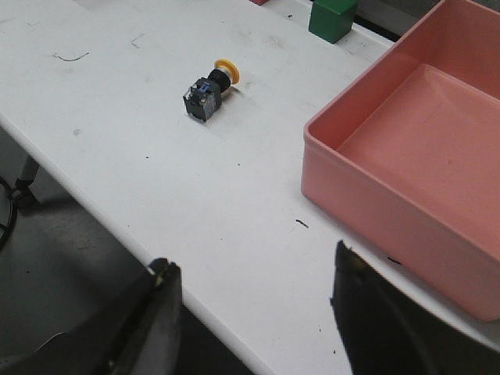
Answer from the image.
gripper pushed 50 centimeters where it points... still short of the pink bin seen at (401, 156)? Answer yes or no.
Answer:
no
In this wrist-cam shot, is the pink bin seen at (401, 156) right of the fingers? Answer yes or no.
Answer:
yes
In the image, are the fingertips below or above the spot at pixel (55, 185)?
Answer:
below
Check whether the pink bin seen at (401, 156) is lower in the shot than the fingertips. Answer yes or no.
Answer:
no
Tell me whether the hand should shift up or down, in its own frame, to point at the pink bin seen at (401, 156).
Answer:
down
